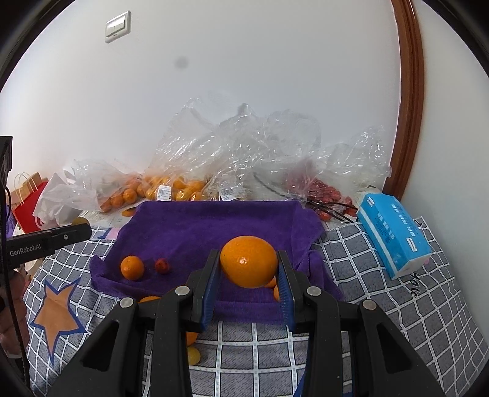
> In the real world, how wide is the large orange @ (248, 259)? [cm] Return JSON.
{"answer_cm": 3.3}
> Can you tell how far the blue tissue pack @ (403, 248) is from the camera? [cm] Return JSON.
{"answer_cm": 20.4}
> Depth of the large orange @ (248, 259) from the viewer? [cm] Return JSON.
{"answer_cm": 9.9}
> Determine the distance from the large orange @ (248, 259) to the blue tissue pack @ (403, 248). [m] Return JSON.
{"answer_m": 0.254}
